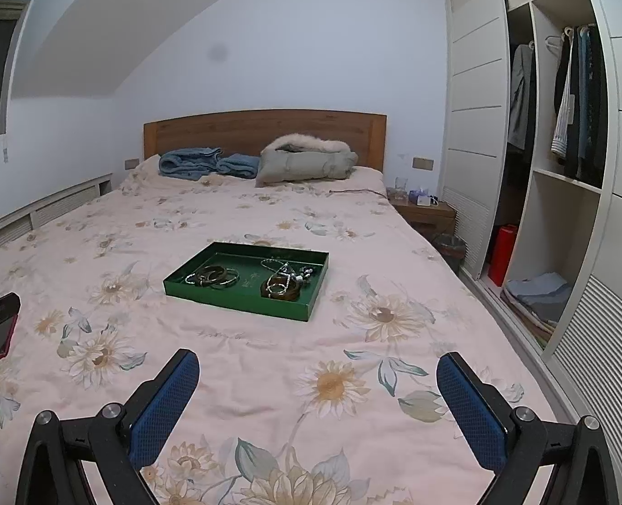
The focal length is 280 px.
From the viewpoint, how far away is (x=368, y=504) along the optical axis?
0.602 feet

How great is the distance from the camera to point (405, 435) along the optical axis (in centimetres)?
25.3

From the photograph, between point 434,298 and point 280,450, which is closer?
point 280,450

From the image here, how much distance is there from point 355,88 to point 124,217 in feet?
5.490

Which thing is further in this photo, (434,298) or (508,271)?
(508,271)

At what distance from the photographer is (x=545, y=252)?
1.145m

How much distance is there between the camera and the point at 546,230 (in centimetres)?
110.1

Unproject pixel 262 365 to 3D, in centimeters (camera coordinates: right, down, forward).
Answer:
(-6.7, 15.5, 36.0)

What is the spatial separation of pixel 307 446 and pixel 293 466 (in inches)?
1.15

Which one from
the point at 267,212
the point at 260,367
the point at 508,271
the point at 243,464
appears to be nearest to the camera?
the point at 243,464

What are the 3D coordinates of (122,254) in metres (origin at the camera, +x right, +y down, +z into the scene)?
(-0.540, -0.002, 0.674)

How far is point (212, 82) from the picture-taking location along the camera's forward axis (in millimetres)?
1739

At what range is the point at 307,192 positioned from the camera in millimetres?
1432

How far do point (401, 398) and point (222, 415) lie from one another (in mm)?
219

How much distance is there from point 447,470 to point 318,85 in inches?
82.94

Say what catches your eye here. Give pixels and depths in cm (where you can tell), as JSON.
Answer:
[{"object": "open wardrobe", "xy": [553, 164]}, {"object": "nightstand", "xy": [423, 212], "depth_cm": 169.1}]

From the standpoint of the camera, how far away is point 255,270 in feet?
2.033

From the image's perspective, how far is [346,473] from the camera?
216 mm
